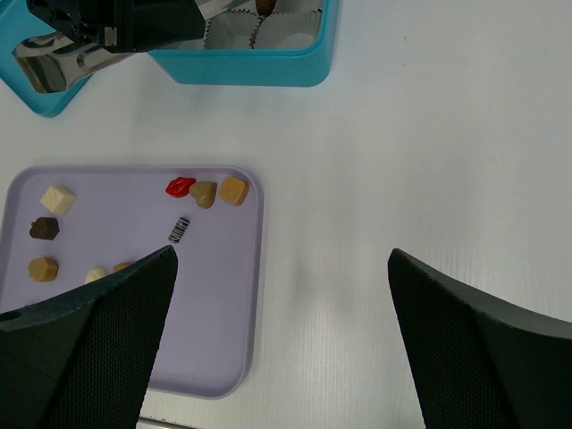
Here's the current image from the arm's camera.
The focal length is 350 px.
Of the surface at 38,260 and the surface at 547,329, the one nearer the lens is the surface at 547,329.
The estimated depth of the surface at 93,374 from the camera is 8.7 centimetres.
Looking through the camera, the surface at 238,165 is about 36.0 centimetres away.
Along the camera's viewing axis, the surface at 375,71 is 34.5 centimetres out.
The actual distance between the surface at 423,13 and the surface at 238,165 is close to 23.9 centimetres.
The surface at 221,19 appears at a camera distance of 36.1 centimetres.
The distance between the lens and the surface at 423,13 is 34.4 centimetres.
